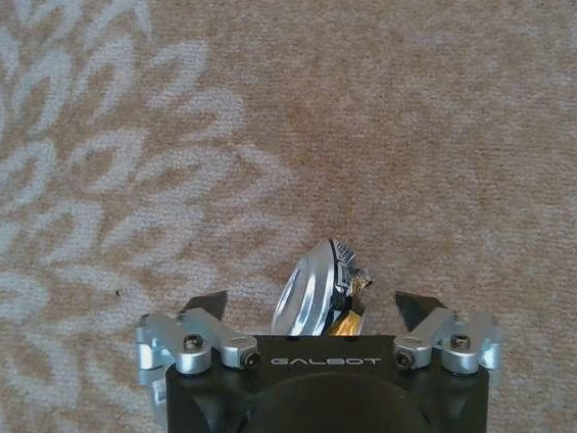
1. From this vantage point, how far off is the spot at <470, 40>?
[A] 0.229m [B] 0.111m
[A] 0.229m
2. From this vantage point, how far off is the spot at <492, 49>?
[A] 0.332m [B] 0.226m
[B] 0.226m
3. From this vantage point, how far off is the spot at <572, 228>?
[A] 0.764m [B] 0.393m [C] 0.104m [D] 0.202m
[D] 0.202m
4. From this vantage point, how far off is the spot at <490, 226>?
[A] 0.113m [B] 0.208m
[B] 0.208m
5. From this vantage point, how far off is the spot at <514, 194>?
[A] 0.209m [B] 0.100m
[A] 0.209m
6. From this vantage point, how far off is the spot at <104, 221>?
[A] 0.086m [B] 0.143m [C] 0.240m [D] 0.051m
[C] 0.240m
